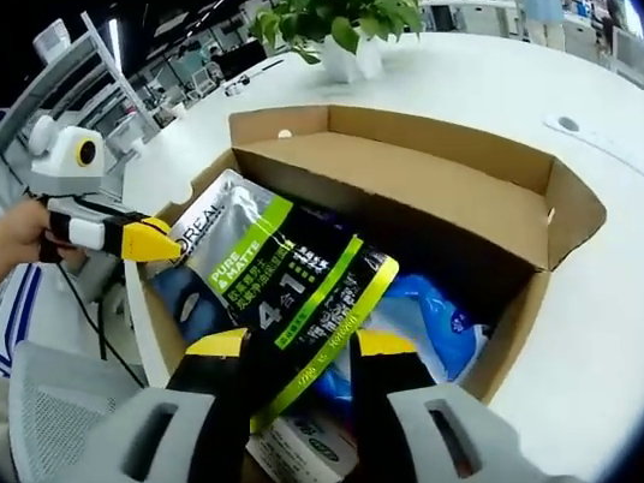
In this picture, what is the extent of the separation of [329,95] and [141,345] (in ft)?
1.866

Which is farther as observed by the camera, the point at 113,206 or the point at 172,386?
the point at 113,206

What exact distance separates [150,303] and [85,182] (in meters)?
0.135

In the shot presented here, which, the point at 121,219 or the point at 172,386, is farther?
the point at 121,219

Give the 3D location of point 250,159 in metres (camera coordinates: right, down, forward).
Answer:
(-0.071, -0.082, 0.237)

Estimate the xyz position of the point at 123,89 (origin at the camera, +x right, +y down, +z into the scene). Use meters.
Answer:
(-1.451, -1.102, 1.177)

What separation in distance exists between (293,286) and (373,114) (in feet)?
0.787

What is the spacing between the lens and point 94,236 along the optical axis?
0.132 metres

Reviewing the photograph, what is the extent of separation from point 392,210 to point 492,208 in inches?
2.62

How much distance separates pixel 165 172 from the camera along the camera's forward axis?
0.593 meters

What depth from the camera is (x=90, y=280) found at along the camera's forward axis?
115.8 centimetres

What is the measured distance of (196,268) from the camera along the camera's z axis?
6.40 inches

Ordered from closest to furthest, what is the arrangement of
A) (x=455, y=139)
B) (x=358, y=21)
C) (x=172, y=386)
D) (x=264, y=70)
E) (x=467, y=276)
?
(x=172, y=386)
(x=467, y=276)
(x=455, y=139)
(x=358, y=21)
(x=264, y=70)

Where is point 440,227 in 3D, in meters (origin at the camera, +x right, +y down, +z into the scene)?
(0.059, -0.006, 0.116)

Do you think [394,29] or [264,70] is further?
[264,70]

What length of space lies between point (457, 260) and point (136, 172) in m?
1.085

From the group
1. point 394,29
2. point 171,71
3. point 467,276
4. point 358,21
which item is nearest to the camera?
point 467,276

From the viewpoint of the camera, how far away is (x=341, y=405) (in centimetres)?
10.4

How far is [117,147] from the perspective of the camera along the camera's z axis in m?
1.433

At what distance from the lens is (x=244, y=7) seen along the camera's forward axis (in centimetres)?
379.3

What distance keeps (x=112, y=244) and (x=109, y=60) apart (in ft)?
6.945

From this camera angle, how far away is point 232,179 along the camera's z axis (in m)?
0.187

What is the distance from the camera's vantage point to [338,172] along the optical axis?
169 mm
